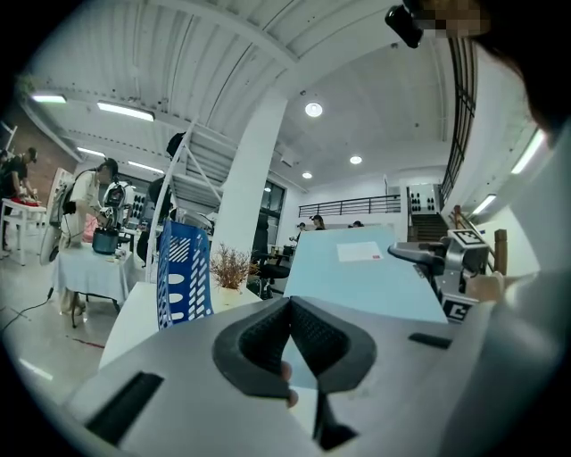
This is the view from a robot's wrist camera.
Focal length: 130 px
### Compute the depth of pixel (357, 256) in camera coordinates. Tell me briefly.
It's roughly 0.24 m from the lens.

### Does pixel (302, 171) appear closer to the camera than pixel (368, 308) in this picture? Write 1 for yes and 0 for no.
0

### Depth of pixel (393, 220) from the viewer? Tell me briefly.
Approximately 4.90 m.

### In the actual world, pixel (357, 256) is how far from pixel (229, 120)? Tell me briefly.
2.73 m or so.

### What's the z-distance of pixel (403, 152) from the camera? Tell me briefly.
It's roughly 4.55 m from the lens.

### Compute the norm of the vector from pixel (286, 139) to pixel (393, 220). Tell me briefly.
They're about 6.05 m apart.

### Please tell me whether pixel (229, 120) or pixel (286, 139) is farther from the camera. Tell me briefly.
The more distant is pixel (286, 139).

